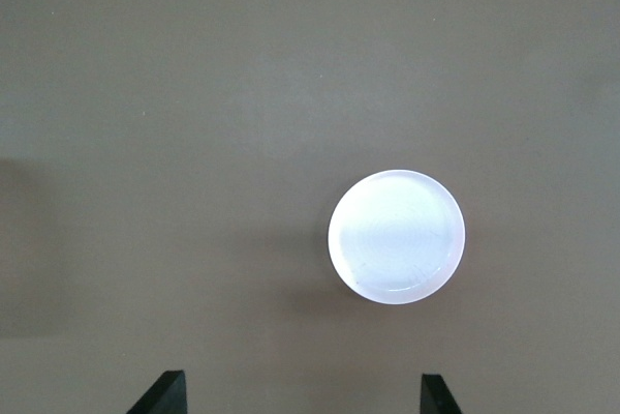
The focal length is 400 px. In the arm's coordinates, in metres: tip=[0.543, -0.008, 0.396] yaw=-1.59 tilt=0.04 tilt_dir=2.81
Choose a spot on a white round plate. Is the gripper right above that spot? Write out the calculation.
White round plate: at (397, 236)
Going straight down, the gripper lands at: (326, 236)
Error right in the picture ≈ 0.098 m
Error up in the picture ≈ 0.000 m
Picture right, in the arm's axes = (cos(yaw), sin(yaw)) = (cos(-1.59), sin(-1.59)) = (-0.019, -1.000)
Picture up, in the arm's axes = (-sin(yaw), cos(yaw)) = (1.000, -0.019)
Move = error right × picture right + error up × picture up = 0.098 × (-0.019, -1.000) + 0.000 × (1.000, -0.019) = (-0.002, -0.098) m
Target = tip + move = (0.543, -0.008) + (-0.002, -0.098) = (0.541, -0.106) m
Distance to move = √((-0.002)² + (-0.098)²) = 0.098 m
Lined up (within 0.02 m)? 0.098 ≥ 0.02, so no
